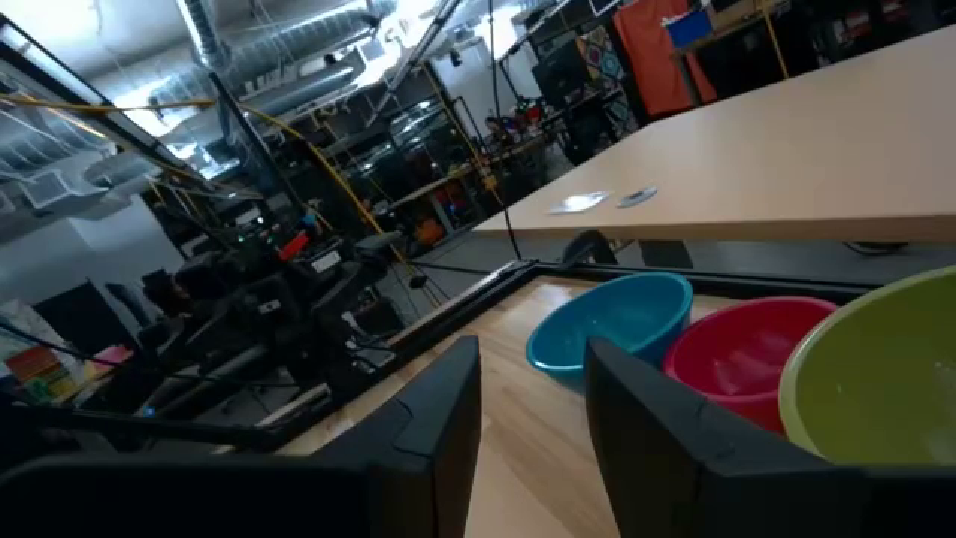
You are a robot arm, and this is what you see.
The red bowl at (728, 356) lies to the gripper's right.
To grasp the lime green bowl at (868, 381), the jaws have to slide right.
For the fingertips to be even with the lime green bowl at (868, 381), the arm must advance 11.8 centimeters.
Measured from the fingertips, the blue bowl at (632, 311) is 37.6 centimeters away.
The red bowl at (728, 356) lies ahead of the gripper tips, along the gripper axis, by 20.8 centimeters.
